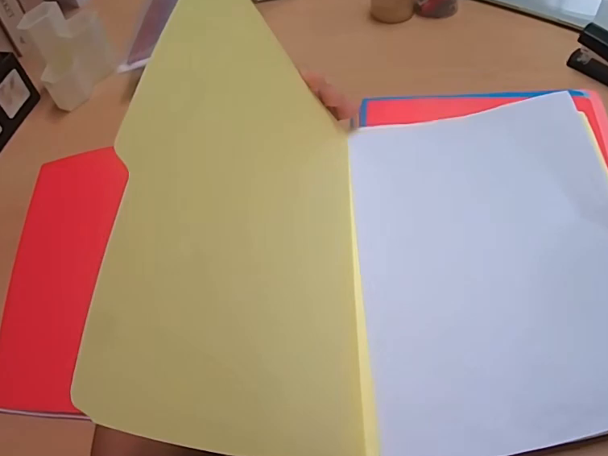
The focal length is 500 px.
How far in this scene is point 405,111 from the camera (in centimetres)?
44.6

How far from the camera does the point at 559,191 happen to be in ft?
1.182

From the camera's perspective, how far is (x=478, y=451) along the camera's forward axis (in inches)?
10.96

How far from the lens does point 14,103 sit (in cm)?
60.4

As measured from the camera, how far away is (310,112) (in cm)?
39.6

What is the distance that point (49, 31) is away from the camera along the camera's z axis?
54.5 centimetres

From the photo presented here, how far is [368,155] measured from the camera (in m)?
0.427

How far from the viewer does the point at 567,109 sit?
0.391 metres

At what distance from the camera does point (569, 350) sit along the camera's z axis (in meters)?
0.294
